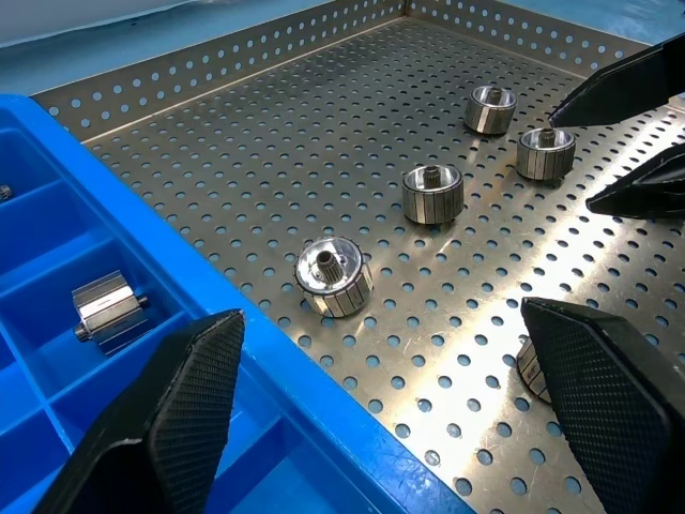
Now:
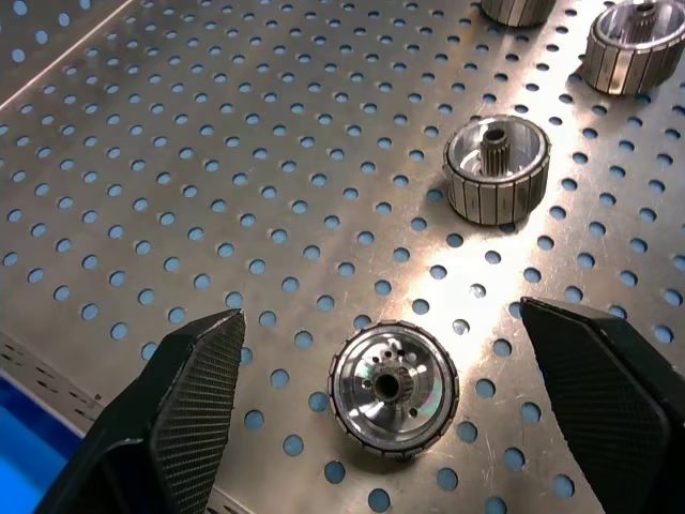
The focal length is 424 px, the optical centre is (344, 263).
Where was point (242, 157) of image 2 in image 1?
[285, 164]
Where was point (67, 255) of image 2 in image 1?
[162, 189]
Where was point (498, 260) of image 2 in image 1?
[422, 245]
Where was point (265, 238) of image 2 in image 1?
[284, 206]
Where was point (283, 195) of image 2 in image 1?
[302, 187]
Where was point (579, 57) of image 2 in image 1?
[518, 158]
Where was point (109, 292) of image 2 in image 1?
[180, 212]
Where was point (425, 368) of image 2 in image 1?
[349, 262]
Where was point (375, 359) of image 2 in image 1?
[323, 254]
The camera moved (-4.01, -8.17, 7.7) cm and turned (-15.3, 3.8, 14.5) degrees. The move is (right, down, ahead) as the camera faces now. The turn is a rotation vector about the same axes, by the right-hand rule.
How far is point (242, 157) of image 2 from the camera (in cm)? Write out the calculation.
Same point in image 1: (285, 164)
Lens distortion: small
Without the rotation = (285, 164) rotated by (15.3, -3.8, -14.5) degrees = (207, 57)
Parallax in y = 57 − 157 = -100 px
Pixels from centre = 57 − 263 = -206 px
Depth = (focal length × move down − pixels from centre × move ahead) ÷ parallax = (424 × (-8.17) − (-206) × 7.7) ÷ (-100) = (-3464.08 − (-1586.2)) ÷ (-100) = -1877.88 ÷ (-100) = 18.8 cm
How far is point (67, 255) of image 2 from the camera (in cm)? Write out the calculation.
Same point in image 1: (162, 189)
Lens distortion: small
Without the rotation = (162, 189) rotated by (15.3, -3.8, -14.5) degrees = (83, 119)
Parallax in y = 119 − 255 = -136 px
Pixels from centre = 119 − 263 = -144 px
Depth = (focal length × move down − pixels from centre × move ahead) ÷ parallax = (424 × (-8.17) − (-144) × 7.7) ÷ (-136) = (-3464.08 − (-1108.8)) ÷ (-136) = -2355.28 ÷ (-136) = 17.3 cm
